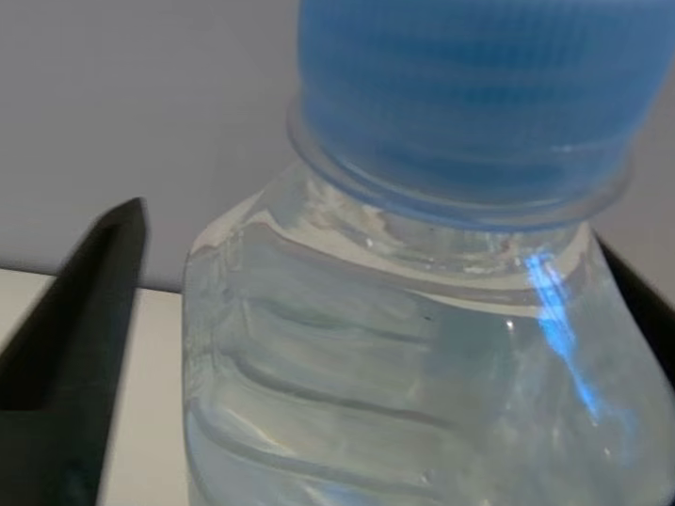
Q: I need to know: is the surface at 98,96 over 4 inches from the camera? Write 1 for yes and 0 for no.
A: 1
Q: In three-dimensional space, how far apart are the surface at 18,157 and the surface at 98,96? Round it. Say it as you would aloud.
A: Two inches
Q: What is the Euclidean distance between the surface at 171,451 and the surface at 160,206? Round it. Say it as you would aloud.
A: Four inches
